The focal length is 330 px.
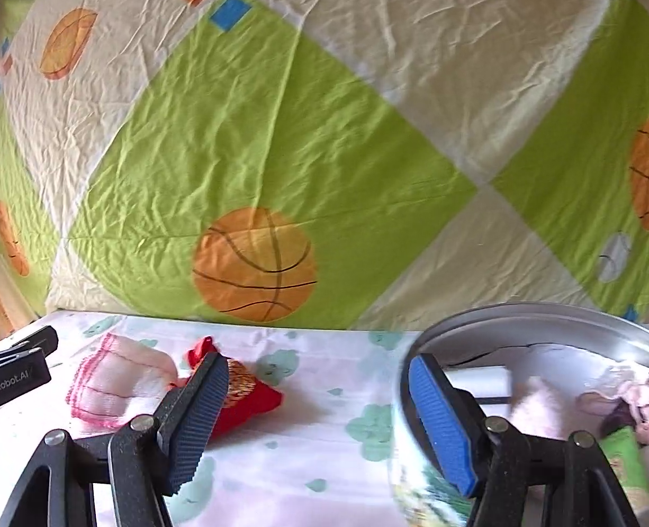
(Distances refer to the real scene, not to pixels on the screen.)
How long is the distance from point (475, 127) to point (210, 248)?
308 mm

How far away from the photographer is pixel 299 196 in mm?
316

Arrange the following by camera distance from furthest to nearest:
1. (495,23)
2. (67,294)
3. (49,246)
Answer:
(67,294), (49,246), (495,23)

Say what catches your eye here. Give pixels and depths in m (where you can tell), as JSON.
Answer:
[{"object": "green packet", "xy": [629, 464]}, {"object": "white block", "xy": [478, 377], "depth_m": 0.170}, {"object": "round tin", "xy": [578, 332], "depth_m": 0.252}]

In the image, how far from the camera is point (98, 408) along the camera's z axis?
0.662ft

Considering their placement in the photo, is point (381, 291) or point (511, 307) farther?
point (381, 291)

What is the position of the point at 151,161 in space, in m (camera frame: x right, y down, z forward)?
(-0.198, -0.119, 0.323)

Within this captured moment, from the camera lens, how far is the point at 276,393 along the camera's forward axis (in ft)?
0.809

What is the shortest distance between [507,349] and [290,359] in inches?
9.06

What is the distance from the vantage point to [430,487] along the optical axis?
0.380ft

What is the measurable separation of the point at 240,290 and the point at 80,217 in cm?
26.4

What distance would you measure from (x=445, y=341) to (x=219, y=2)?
1.386 feet

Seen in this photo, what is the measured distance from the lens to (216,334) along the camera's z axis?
38.9 cm

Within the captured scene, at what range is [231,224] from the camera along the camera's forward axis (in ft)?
1.097

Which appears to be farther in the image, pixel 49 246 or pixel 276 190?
pixel 49 246

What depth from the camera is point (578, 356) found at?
24.8cm

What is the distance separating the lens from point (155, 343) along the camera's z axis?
367 millimetres

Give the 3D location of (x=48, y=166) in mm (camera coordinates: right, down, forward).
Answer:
(-419, -153, 347)
